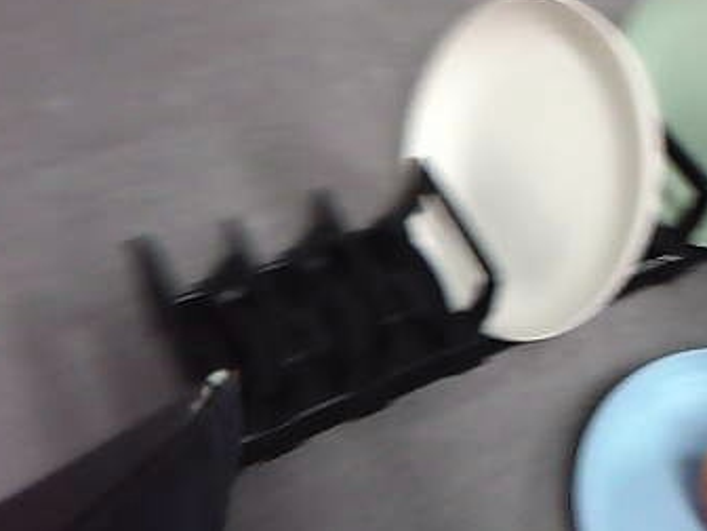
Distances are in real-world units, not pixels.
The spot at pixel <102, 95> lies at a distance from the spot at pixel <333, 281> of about 246 millimeters.
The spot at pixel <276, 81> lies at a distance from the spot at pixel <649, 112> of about 338 millimeters.
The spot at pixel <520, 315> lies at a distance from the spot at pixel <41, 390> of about 274 millimeters.
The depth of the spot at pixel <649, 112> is 460 millimeters.
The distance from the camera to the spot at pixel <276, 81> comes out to 722 millimeters.
